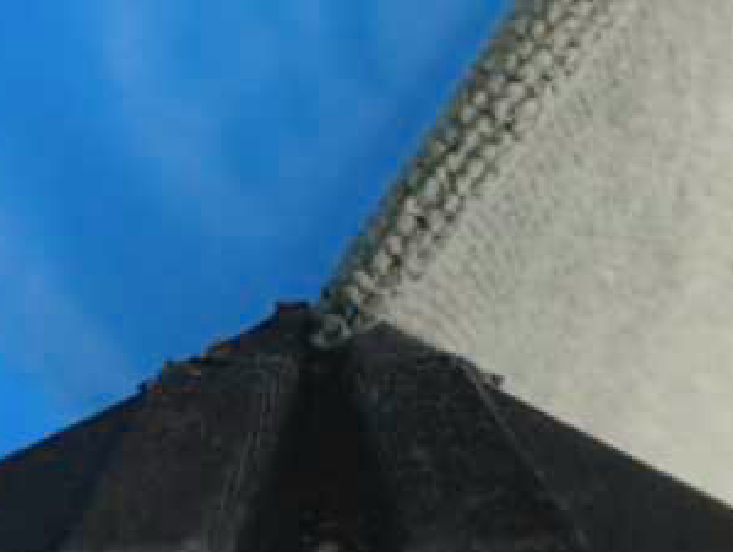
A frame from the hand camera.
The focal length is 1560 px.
Prompt: Find the depth of the spot at (337, 219).
(A) 633 mm
(B) 422 mm
Response: B

Prompt: So how far away from us is the spot at (207, 13) in this picture?
(A) 431 mm
(B) 295 mm
Response: A

Prompt: Can you measure the spot at (163, 133) to the spot at (425, 55)?
(A) 155 mm
(B) 77 mm
Response: B

